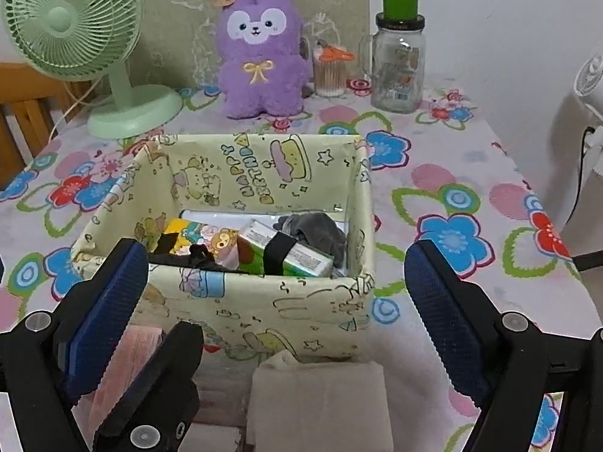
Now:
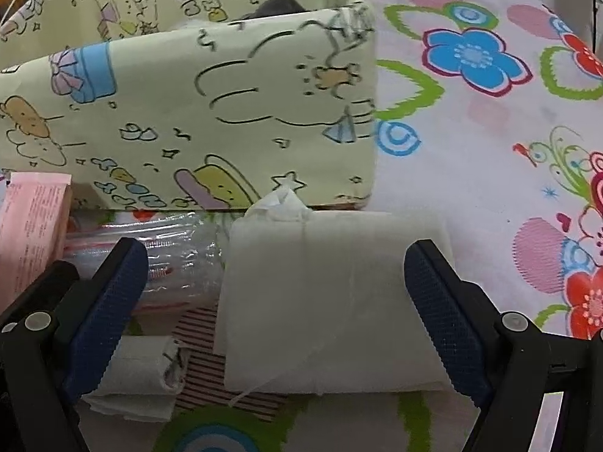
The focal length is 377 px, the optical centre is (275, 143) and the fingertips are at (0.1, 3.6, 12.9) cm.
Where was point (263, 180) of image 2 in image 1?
[298, 342]
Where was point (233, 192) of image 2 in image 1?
[278, 345]
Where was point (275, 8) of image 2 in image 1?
[314, 226]
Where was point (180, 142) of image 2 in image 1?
[254, 321]
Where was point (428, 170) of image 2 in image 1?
[401, 335]
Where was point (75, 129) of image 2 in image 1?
[185, 306]
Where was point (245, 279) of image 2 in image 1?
[262, 404]
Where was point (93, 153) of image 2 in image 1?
[192, 317]
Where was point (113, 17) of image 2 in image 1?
[182, 183]
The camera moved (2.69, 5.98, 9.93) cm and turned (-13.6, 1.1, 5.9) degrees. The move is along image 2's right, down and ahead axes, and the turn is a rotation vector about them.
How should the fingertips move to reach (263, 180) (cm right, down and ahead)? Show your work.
Match in image 1: (298, 342)
Lens distortion: too large to triangulate
Estimated depth ≈ 15.3 cm
Right of the camera = (x - centre x) × depth / focal length = (263 - 275) × 15.3 / 377 = -0.5 cm
Down from the camera = (y - centre y) × depth / focal length = (180 - 143) × 15.3 / 377 = 1.5 cm
Offset = (right, down, depth) - fingertips = (-0.5, 1.5, 15.3) - (0.1, 3.6, 12.9) = (-0.6, -2.1, 2.4) cm
Between the fingers? no
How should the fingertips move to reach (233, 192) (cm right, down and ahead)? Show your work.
Match in image 1: (278, 345)
Lens distortion: too large to triangulate
Estimated depth ≈ 16.1 cm
Right of the camera = (x - centre x) × depth / focal length = (233 - 275) × 16.1 / 377 = -1.8 cm
Down from the camera = (y - centre y) × depth / focal length = (192 - 143) × 16.1 / 377 = 2.1 cm
Offset = (right, down, depth) - fingertips = (-1.8, 2.1, 16.1) - (0.1, 3.6, 12.9) = (-1.9, -1.5, 3.2) cm
Between the fingers? no
